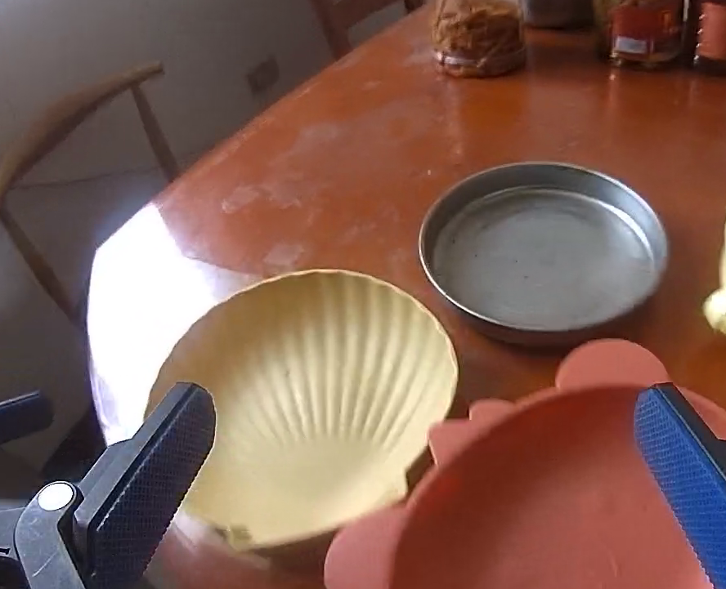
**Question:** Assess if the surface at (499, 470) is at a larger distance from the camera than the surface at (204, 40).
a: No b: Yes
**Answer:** a: No

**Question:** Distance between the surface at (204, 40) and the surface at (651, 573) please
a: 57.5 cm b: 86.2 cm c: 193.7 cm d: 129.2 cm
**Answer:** d: 129.2 cm

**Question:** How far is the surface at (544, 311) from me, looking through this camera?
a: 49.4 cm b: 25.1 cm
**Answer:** b: 25.1 cm

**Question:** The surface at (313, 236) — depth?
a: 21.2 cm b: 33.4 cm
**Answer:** b: 33.4 cm

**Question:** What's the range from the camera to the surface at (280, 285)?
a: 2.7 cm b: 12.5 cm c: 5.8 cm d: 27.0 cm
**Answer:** d: 27.0 cm

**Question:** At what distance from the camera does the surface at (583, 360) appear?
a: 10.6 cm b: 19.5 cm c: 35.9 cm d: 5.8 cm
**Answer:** b: 19.5 cm

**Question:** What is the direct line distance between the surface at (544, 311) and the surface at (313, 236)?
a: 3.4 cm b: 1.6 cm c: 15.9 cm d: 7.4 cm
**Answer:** c: 15.9 cm

